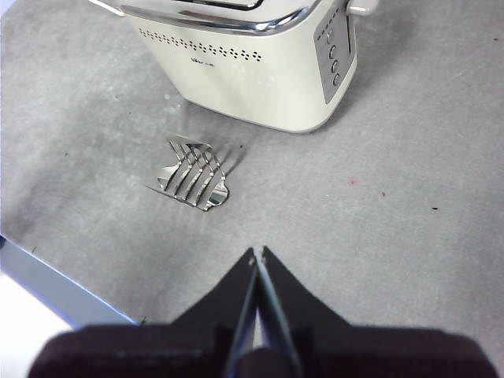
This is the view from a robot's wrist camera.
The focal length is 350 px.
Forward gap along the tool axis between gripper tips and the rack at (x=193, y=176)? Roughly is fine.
36 centimeters

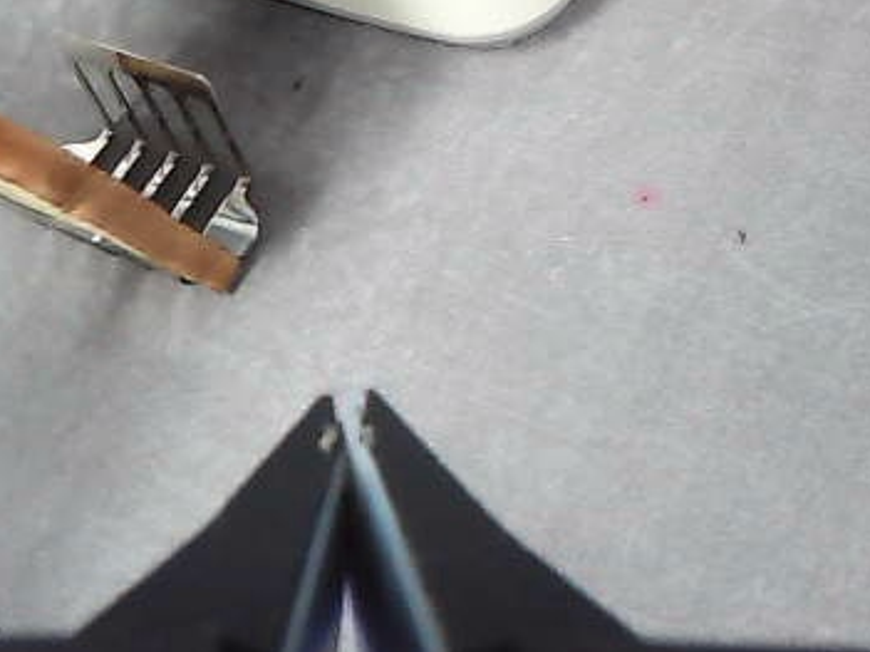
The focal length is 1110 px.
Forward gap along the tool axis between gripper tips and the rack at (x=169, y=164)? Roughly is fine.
36 centimeters

